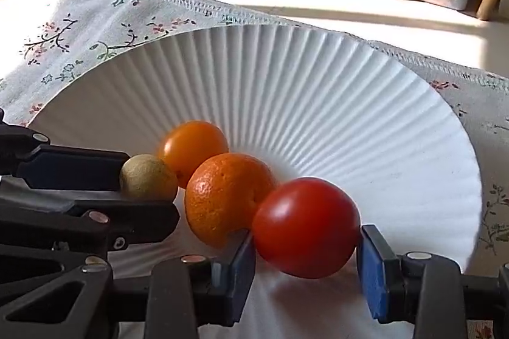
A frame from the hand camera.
Operator: Is the width of the red tomato at pixel column 306, row 226 above 5cm?
Robot: Nope
Operator: Based on this photo, what's the distance between the white ribbed plate at pixel column 316, row 102 and the red tomato at pixel column 306, row 226?
Robot: 11.5cm
